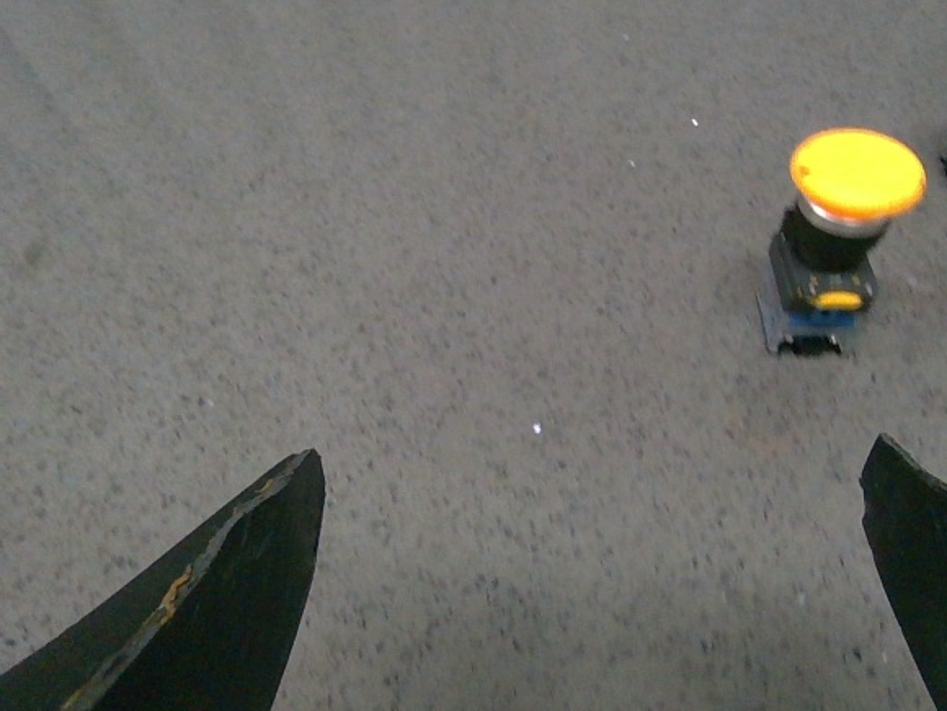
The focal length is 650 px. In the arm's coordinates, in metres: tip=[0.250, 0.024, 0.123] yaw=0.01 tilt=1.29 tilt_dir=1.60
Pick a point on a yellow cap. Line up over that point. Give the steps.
Yellow cap: pixel (861, 175)
Going straight down, the gripper lands at: (574, 668)
Error right in the picture: about 0.094 m
Error up in the picture: about 0.118 m
Picture right, in the arm's axes = (cos(yaw), sin(yaw)) = (cos(0.01), sin(0.01)) = (1.000, 0.010)
Picture up, in the arm's axes = (-sin(yaw), cos(yaw)) = (-0.010, 1.000)
Move = error right * picture right + error up * picture up = 0.094 * (1.000, 0.010) + 0.118 * (-0.010, 1.000) = (0.093, 0.119) m
Goal = tip + move = (0.250, 0.024) + (0.093, 0.119) = (0.343, 0.143) m
Length of the move = sqrt(0.093^2 + 0.119^2) = 0.151 m
Lined up before moving (within 0.02 m)? 0.151 >= 0.02, so no
